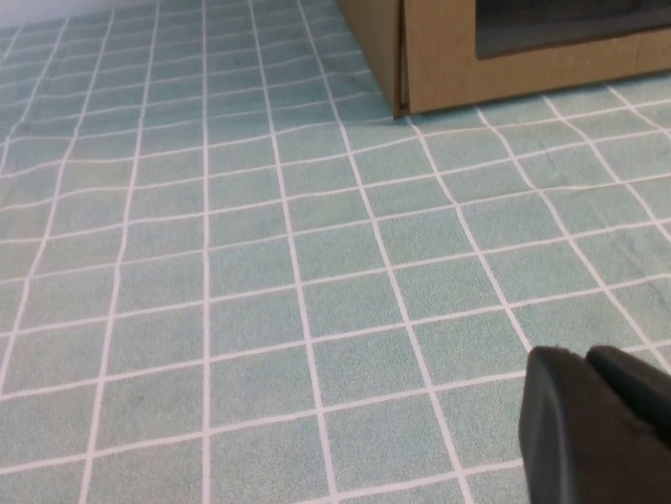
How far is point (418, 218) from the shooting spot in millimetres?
354

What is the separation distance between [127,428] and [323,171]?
19.8cm

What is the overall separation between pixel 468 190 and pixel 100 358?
8.58 inches

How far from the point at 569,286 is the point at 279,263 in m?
0.146

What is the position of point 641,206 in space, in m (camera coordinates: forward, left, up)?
(0.343, -0.167, 0.029)

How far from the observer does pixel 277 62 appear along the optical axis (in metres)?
0.525

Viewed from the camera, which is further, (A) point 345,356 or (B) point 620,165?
(B) point 620,165

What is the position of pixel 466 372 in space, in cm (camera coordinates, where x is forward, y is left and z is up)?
(27.3, -5.9, -4.8)

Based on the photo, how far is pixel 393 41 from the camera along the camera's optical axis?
15.86 inches

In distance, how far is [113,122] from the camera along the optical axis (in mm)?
475

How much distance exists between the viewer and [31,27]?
0.650m

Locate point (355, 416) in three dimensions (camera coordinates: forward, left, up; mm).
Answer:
(262, -11, -64)

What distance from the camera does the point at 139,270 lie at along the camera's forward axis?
0.344 meters

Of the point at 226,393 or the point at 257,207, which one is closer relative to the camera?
the point at 226,393

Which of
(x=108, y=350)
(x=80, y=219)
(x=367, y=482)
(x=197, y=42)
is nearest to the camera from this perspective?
(x=367, y=482)

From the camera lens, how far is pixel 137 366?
0.961 feet

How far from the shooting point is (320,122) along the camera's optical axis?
44.4 cm

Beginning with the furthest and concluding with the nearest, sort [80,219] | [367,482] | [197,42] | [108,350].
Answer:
[197,42] → [80,219] → [108,350] → [367,482]

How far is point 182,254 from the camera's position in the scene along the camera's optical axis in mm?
350

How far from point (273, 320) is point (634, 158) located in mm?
235

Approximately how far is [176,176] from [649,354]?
0.288 meters

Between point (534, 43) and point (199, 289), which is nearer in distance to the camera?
point (199, 289)

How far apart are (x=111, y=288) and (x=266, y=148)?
146 mm
